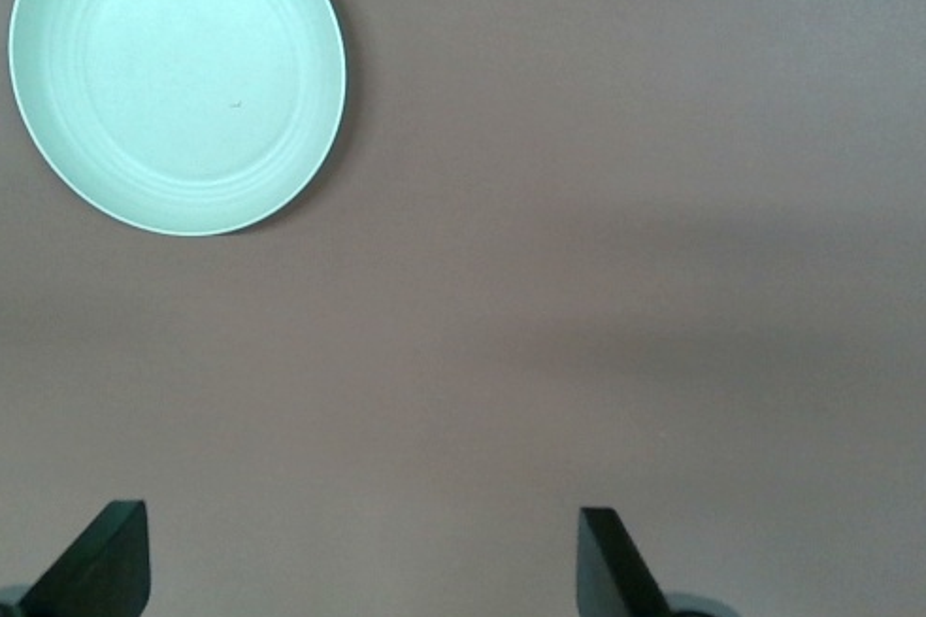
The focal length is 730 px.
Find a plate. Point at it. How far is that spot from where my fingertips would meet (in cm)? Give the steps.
Where the fingertips would meet: pixel (369, 519), depth ~ 16.4 cm
Plate: pixel (176, 48), depth ~ 50.0 cm
Forward = object depth - fingertip depth = 50.0 - 16.4 = 33.6 cm
Right of the fingertips ~ -15.5 cm
Down from the fingertips ~ -20.1 cm
Straight-line distance = sqrt(forward**2 + right**2 + down**2) = sqrt(33.6**2 + (-15.5)**2 + (-20.1)**2) = 42.1 cm
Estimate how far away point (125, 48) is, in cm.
50.1
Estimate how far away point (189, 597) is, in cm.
61.6
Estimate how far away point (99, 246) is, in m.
0.54
